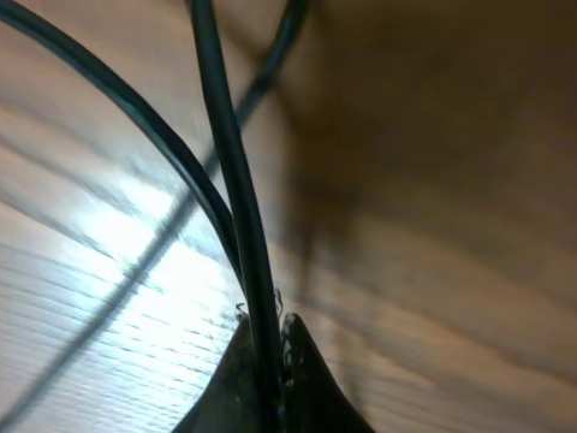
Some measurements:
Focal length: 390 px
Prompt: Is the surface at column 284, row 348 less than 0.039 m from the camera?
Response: no

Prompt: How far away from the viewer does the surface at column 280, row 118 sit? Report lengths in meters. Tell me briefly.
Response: Its depth is about 0.102 m.

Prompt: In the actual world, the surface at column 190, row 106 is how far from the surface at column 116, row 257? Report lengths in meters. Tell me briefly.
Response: roughly 0.052 m

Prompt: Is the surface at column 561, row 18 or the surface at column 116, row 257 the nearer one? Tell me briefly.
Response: The surface at column 561, row 18 is closer.

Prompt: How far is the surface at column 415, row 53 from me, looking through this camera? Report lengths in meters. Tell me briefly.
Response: Around 0.097 m.

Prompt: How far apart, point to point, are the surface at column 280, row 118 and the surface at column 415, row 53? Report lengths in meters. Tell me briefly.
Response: Around 0.036 m.

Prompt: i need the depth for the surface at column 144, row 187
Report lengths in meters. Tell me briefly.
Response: The surface at column 144, row 187 sits about 0.108 m away.

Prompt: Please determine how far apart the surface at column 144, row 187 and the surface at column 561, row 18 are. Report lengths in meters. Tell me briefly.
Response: Around 0.112 m.

